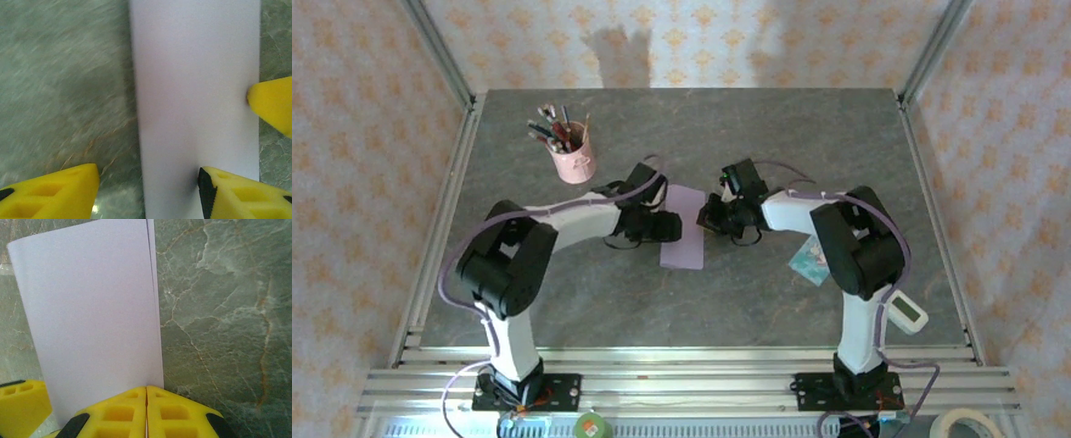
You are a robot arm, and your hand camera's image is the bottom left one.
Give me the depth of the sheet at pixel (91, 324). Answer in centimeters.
10 cm
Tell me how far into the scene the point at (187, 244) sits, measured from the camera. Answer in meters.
0.06 m
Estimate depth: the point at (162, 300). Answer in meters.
0.08 m
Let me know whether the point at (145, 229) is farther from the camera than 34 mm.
yes
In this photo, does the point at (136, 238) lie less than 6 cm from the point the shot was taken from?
no
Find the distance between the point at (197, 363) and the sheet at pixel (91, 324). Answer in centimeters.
6 cm
